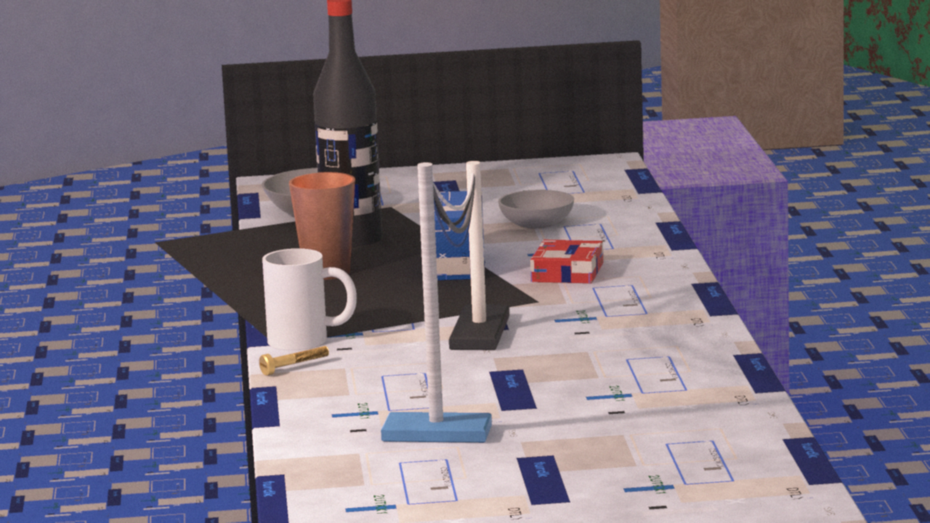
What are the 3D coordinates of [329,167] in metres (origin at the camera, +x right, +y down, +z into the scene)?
(-0.165, -0.115, 3.435)

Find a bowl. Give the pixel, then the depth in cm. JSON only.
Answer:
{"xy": [536, 208], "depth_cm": 355.5}

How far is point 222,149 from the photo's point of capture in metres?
6.670

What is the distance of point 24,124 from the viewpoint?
6.417 meters

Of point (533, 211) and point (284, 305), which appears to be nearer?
point (284, 305)

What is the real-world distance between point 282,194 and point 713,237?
1.096 metres

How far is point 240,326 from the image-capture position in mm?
3883

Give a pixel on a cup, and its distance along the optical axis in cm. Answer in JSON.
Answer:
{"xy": [325, 216], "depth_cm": 330.0}

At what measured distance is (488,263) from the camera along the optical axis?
3.370 m

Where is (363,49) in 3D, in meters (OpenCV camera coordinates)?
(-0.246, -0.515, 6.847)

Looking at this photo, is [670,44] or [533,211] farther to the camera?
[670,44]

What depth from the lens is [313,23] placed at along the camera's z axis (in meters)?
6.756

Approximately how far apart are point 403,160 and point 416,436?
109.6 cm

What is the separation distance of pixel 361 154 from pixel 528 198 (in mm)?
249

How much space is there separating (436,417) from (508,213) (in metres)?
0.729

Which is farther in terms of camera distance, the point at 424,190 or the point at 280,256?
the point at 280,256

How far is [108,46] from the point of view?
6.484m

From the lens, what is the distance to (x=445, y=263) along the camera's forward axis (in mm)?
3302

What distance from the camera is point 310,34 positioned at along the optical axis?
22.175 feet
